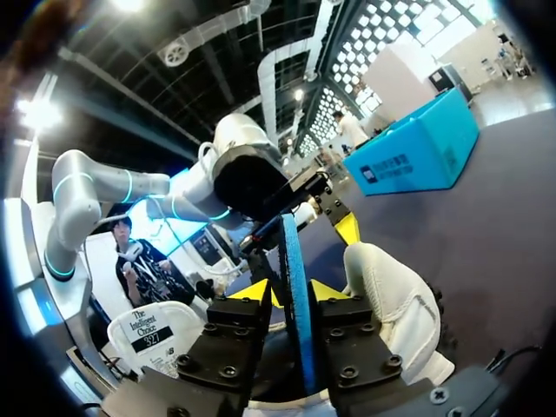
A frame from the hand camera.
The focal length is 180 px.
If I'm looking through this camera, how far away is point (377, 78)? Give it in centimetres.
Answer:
389
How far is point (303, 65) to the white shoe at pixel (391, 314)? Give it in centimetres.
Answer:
706
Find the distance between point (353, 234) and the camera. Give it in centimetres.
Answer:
15
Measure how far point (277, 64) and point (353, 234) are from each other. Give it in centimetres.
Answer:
626
